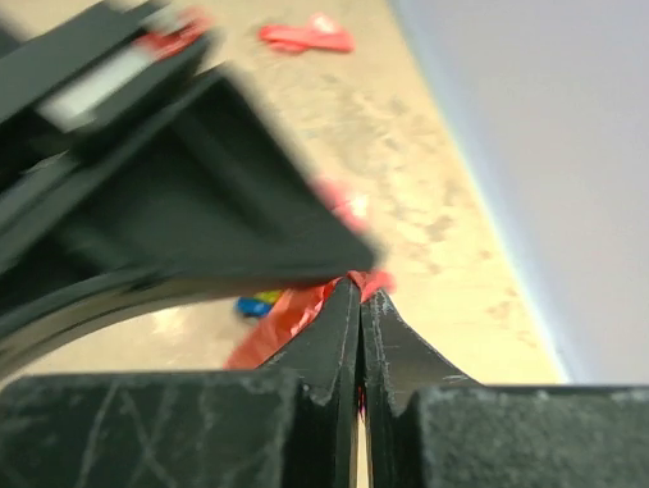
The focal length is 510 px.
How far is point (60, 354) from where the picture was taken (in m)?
0.437

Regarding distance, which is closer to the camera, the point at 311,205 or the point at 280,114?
the point at 311,205

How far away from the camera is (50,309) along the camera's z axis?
104 millimetres

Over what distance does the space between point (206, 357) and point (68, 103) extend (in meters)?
0.389

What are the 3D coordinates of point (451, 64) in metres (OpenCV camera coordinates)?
(0.181, -0.257, 0.700)

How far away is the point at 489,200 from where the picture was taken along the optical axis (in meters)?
0.657

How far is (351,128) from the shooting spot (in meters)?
0.627

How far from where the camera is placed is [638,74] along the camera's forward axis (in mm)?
466

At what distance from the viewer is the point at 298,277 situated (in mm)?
150

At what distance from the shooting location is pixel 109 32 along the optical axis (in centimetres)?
11.7

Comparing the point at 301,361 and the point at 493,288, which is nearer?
the point at 301,361

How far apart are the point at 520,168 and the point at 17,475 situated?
66.1cm

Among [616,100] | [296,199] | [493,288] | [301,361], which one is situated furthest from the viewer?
[493,288]

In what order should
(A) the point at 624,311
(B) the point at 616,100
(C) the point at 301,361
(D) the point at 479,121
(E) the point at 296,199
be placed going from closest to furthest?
1. (C) the point at 301,361
2. (E) the point at 296,199
3. (B) the point at 616,100
4. (A) the point at 624,311
5. (D) the point at 479,121

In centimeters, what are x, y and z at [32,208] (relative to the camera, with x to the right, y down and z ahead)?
(-6.0, -0.7, 10.8)

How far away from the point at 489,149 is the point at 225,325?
0.418 meters

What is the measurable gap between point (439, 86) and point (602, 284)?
35.0 cm

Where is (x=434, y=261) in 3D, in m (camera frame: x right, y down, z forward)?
(0.131, 0.021, 0.591)

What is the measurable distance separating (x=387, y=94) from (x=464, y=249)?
233mm

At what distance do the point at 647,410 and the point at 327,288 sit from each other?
0.132 m

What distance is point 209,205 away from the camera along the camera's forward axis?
0.143 m

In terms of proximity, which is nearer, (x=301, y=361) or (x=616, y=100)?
(x=301, y=361)

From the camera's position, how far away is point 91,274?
11.8 centimetres
